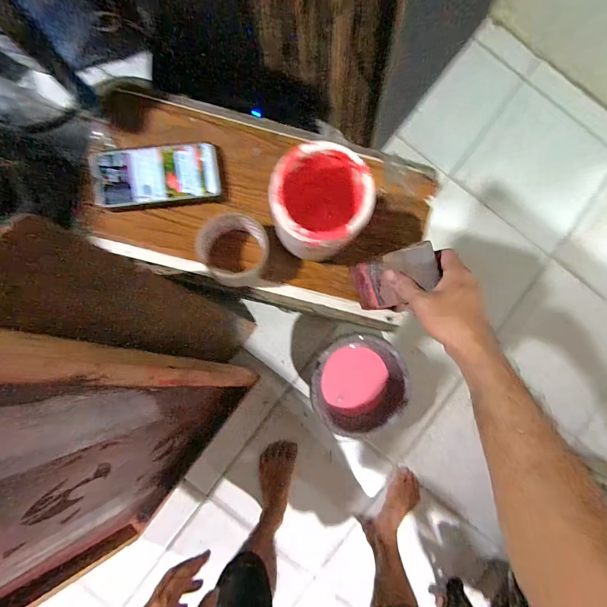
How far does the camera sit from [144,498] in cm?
90.2

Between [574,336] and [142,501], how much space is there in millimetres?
1357

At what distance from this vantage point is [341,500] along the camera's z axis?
41.03 inches

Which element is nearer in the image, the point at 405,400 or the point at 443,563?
the point at 405,400

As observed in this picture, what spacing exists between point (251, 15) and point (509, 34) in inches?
31.60

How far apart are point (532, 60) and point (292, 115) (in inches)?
30.59

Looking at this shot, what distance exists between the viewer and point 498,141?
113.0cm

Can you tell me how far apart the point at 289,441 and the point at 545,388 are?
32.41 inches

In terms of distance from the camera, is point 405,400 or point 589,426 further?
point 589,426

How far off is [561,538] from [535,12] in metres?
1.338

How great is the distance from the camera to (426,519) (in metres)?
1.065

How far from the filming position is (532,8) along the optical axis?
990mm

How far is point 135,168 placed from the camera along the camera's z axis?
455mm

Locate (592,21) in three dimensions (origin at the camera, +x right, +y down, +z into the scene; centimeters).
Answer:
(78.6, -76.7, 93.9)

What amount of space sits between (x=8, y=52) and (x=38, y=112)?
364 millimetres

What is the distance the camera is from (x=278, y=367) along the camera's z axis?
1.045 m

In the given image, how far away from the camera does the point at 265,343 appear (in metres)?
1.033

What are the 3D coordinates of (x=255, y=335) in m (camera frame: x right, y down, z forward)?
(-0.141, 0.095, 1.026)

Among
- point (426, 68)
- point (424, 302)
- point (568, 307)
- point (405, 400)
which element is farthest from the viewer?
point (568, 307)

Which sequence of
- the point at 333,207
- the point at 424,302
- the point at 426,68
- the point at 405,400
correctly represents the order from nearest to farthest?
the point at 424,302 → the point at 333,207 → the point at 405,400 → the point at 426,68

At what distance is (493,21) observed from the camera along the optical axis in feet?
3.496

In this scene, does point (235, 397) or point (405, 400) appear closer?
point (405, 400)

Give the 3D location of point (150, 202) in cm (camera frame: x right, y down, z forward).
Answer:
(-20.3, -13.5, 45.9)
